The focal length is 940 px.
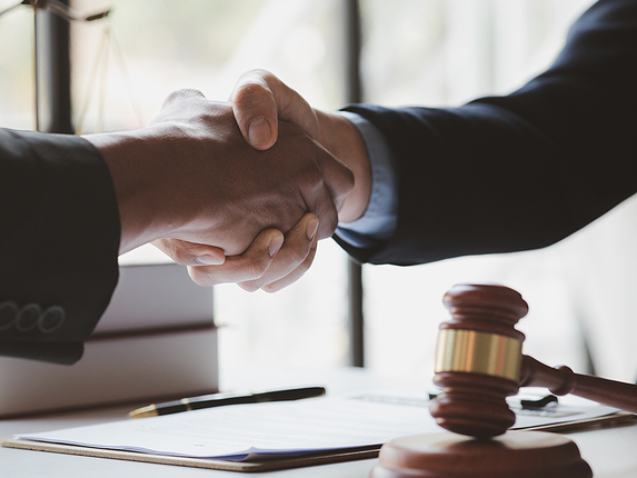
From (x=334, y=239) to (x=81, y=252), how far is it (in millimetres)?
641

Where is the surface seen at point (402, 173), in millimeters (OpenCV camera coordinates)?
(108, -83, 1186)

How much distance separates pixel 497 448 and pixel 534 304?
369 cm

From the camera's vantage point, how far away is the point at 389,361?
4.34 metres

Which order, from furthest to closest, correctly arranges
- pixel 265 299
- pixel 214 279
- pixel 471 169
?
1. pixel 265 299
2. pixel 471 169
3. pixel 214 279

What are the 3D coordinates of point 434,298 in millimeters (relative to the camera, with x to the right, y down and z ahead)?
(535, 275, 4307)

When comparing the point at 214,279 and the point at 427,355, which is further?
the point at 427,355

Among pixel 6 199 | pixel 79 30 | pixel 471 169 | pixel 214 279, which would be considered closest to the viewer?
pixel 6 199

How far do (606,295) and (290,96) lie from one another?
2.74 meters

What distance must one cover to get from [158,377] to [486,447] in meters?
0.64

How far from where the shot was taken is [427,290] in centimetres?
432

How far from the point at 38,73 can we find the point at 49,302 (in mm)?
589

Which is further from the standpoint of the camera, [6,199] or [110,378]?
[110,378]

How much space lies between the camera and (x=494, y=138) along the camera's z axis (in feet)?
4.35

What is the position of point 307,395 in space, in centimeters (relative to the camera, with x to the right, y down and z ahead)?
(-1, 18, 109)

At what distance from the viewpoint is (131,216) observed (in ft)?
2.61

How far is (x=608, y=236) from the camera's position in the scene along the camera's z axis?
3.61 m

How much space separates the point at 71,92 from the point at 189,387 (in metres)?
2.35

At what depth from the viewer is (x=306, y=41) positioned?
4147 mm

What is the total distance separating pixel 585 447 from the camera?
74cm

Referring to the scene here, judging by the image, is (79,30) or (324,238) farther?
(79,30)

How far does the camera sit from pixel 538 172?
4.44 ft

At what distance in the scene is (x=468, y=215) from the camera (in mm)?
1257
